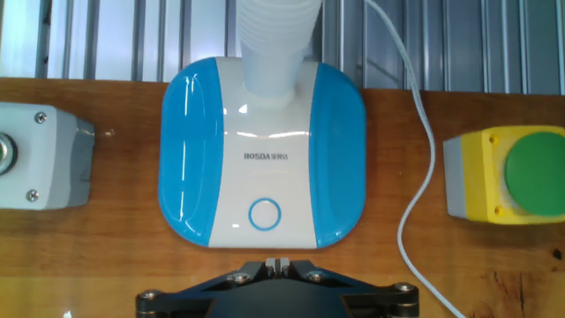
**Question:** I want to know how far point (x=353, y=66) is from the button near (x=265, y=214).
**Answer:** Roughly 16.9 centimetres.

**Question:** Find the depth of the button near (x=265, y=214).
**Answer:** Roughly 31.4 centimetres.

**Question:** How far away from the viewer does point (x=439, y=128) sit?
**Answer:** Roughly 37.8 centimetres.

